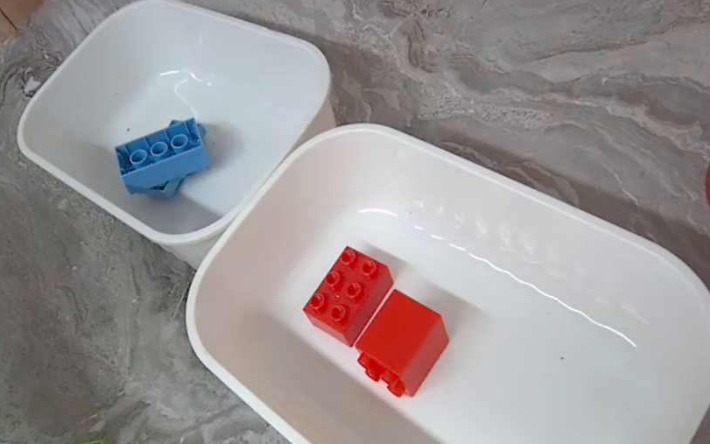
distance from camera to point <320, 30>?

53.2 centimeters

distance from camera to point <660, 128>?

38.2 centimeters

distance from camera to point <448, 68>?

46.3 centimeters

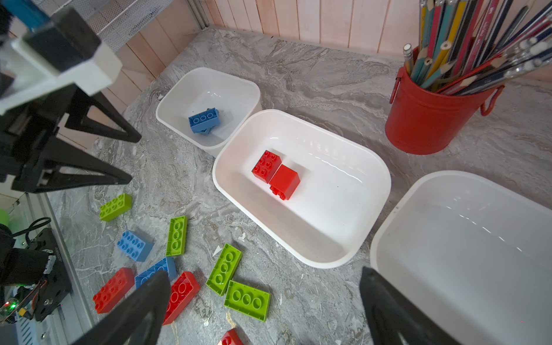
distance from camera to point <224, 55>?

59.0 centimeters

distance from camera to point <153, 300>?

7.9 centimeters

distance from camera to point <480, 271>?

24.1 centimeters

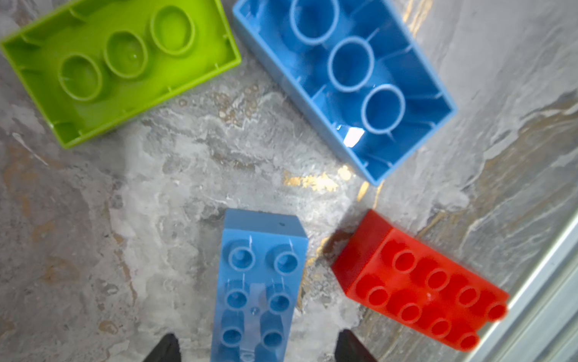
distance from camera to point <396, 343>?

13.7 centimeters

distance from camera to point <178, 125>?

9.2 centimeters

distance from camera to point <5, 342>?

10.0 centimeters

